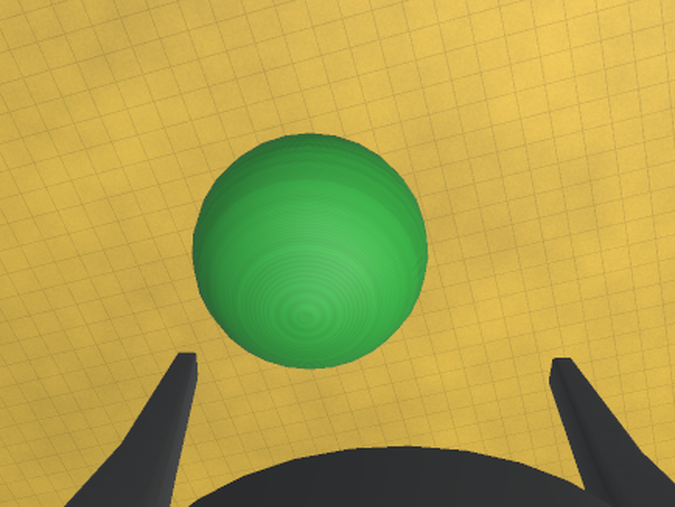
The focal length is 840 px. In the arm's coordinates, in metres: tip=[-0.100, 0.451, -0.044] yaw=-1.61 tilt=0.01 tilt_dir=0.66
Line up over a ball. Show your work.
Ball: at (310, 251)
Where the gripper would land: (368, 280)
Gap right in the image ~ -0.014 m
Gap up in the image ~ 0.008 m
Image right, in the arm's axes = (cos(yaw), sin(yaw)) = (cos(-1.61), sin(-1.61)) = (-0.039, -0.999)
Image up, in the arm's axes = (-sin(yaw), cos(yaw)) = (0.999, -0.039)
Move = gap right * image right + gap up * image up = -0.014 * (-0.039, -0.999) + 0.008 * (0.999, -0.039) = (0.009, 0.014) m
New position = tip + move = (-0.100, 0.451) + (0.009, 0.014) = (-0.091, 0.465) m
Distance to move = sqrt(0.009**2 + 0.014**2) = 0.017 m
Lined up before the move (within 0.02 m)? 0.017 < 0.02, so yes
